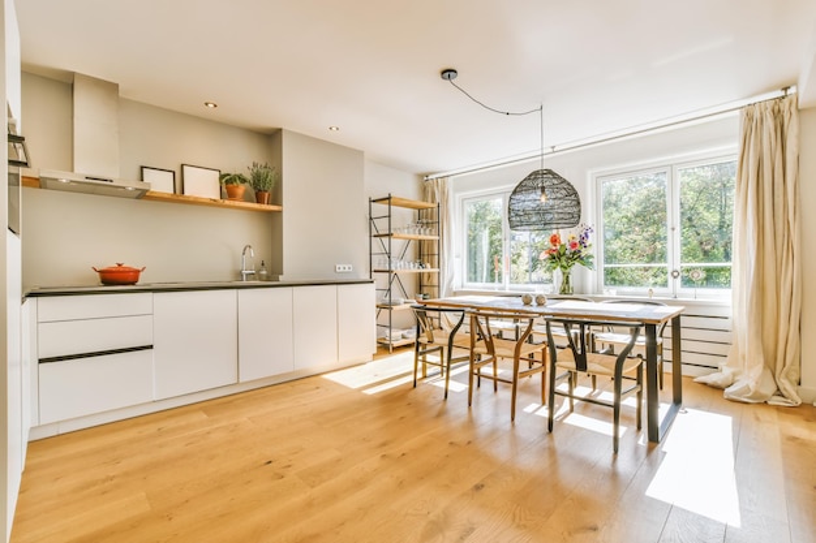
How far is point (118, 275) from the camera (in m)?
2.96
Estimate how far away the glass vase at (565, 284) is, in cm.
449.2
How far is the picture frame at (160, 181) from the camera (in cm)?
344.5
